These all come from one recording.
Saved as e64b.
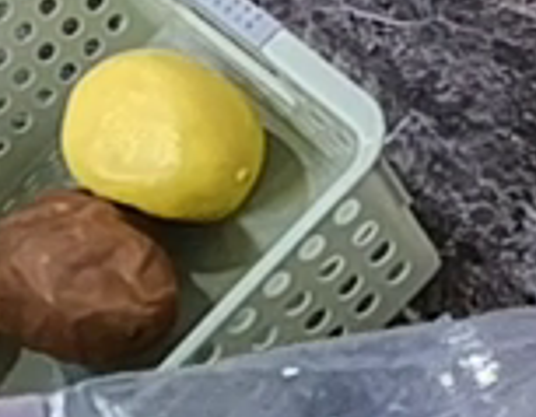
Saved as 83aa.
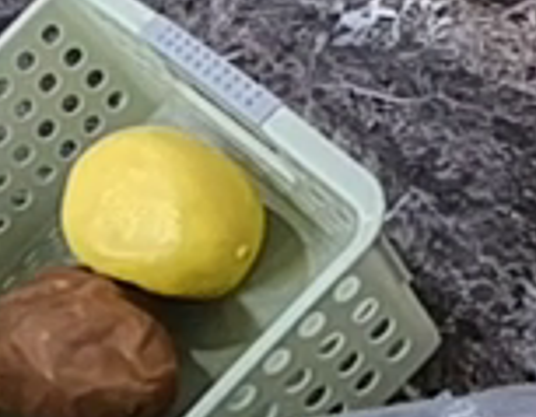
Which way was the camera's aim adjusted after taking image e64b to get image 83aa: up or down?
up
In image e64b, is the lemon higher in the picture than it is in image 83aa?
yes
